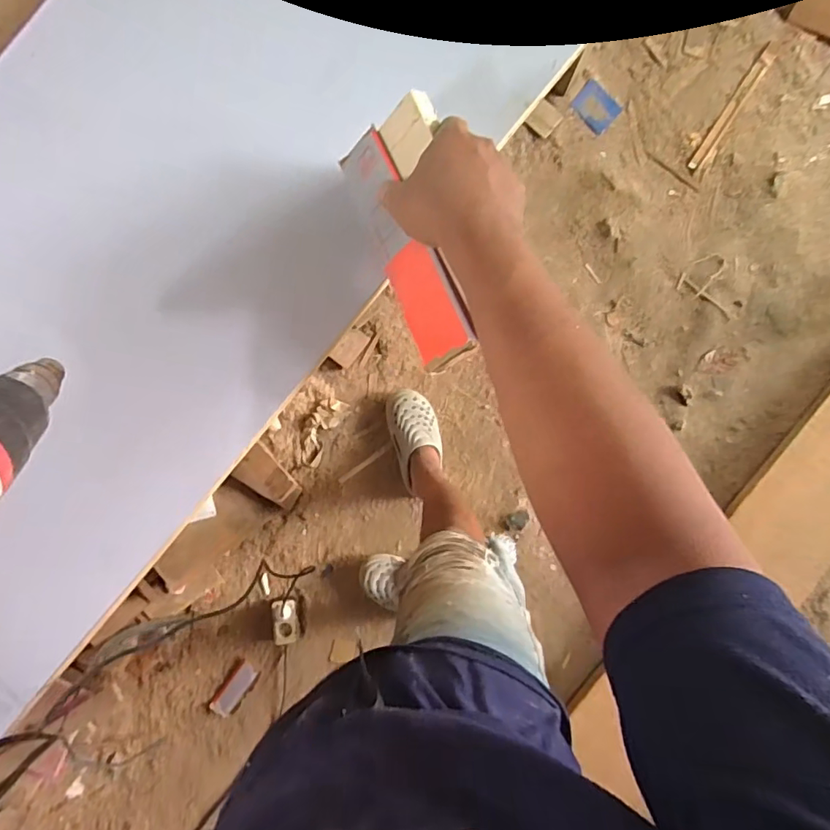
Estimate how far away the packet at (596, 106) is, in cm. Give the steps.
Endpoints: (579, 90), (612, 123)
True size ≈ 12.1 cm
Apparent size = √((612 − 579)² + (123 − 90)²) = 47 px
Focal length ≈ 520 px
Depth = focal length × true size ÷ apparent size = 520 × 12.1 ÷ 47 = 133.9 cm
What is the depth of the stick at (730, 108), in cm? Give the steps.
Endpoints: (774, 42), (691, 174)
True size ≈ 40.3 cm
Apparent size = √((774 − 691)² + (174 − 42)²) = 156 px
Depth = focal length × true size ÷ apparent size = 520 × 40.3 ÷ 156 = 134.3 cm
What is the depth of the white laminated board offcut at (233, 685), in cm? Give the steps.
Endpoints: (252, 664), (215, 715)
True size ≈ 16.1 cm
Apparent size = √((252 − 215)² + (715 − 664)²) = 63 px
Depth = focal length × true size ÷ apparent size = 520 × 16.1 ÷ 63 = 132.9 cm
